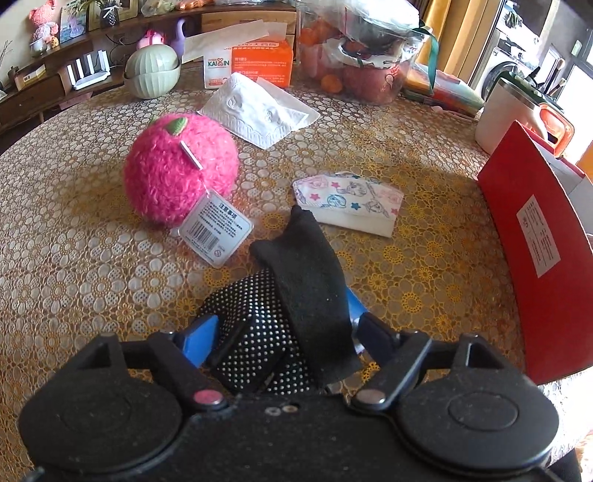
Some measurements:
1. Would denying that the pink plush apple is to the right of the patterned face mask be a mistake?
no
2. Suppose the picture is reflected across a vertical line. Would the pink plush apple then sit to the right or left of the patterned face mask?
right
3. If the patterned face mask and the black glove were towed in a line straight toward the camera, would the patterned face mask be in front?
no
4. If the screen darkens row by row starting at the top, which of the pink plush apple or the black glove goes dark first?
the pink plush apple
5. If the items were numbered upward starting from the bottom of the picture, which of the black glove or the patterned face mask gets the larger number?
the patterned face mask
